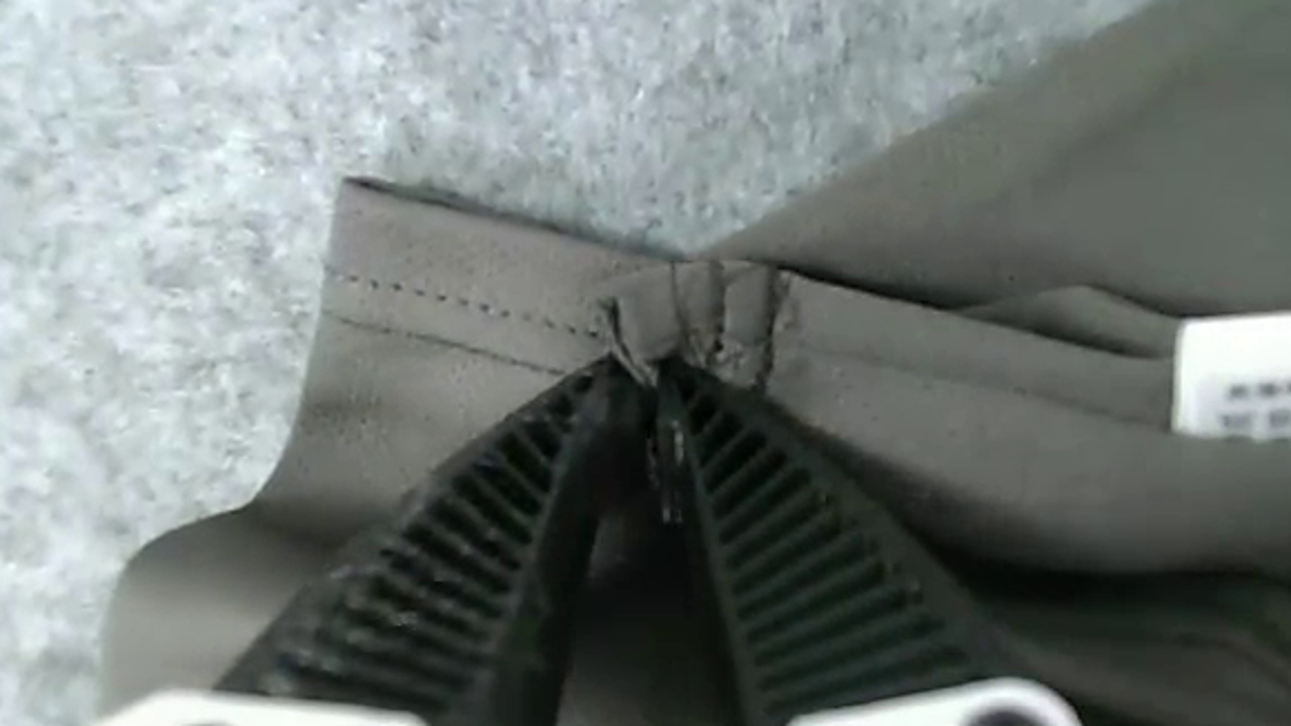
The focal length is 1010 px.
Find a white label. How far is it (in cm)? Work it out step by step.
Location: (1276, 370)
Opposite edges: (1274, 315), (1274, 439)
Apparent size = 439 - 315 = 124 px
True size ~ 1.5 cm
Depth = focal length * true size / apparent size = 1010 * 1.5 / 124 = 12.2 cm
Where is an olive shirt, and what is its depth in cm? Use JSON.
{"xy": [1040, 208], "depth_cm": 11.8}
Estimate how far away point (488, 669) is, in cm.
8.5
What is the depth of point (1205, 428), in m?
0.118
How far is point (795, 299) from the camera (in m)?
0.122
